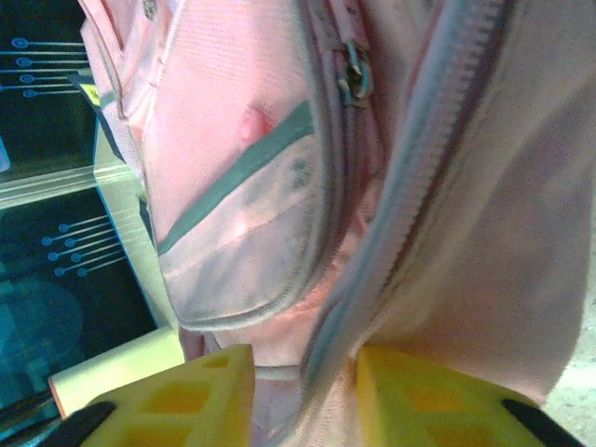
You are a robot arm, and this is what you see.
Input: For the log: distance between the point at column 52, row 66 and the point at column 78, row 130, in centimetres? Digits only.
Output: 19.6
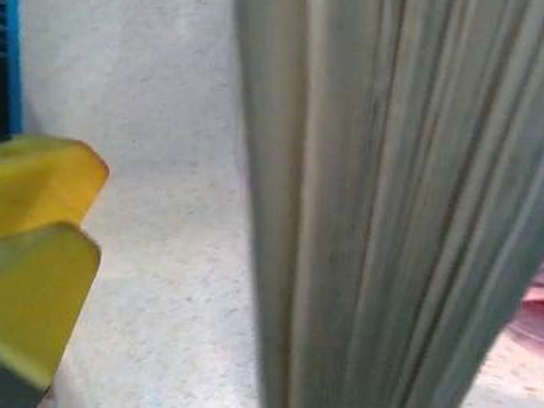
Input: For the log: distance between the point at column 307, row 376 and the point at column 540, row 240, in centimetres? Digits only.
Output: 2.4
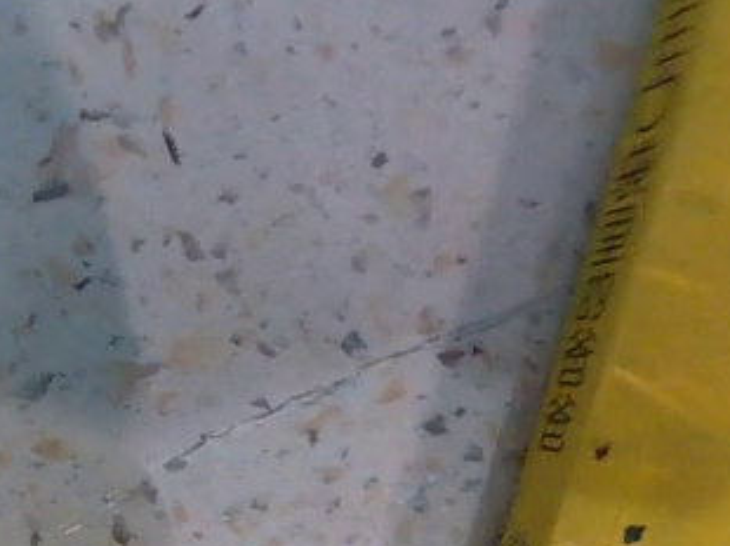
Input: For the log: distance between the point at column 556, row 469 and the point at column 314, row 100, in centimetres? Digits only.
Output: 4.8
